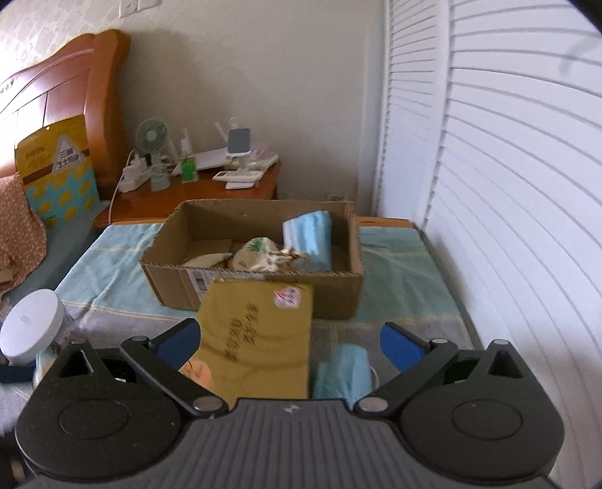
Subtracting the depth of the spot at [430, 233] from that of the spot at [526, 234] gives -224 mm.
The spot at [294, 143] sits 881 mm from the camera.
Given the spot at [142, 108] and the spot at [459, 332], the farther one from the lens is the spot at [142, 108].
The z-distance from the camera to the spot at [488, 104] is 216 mm.
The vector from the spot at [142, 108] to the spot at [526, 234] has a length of 1086 mm.
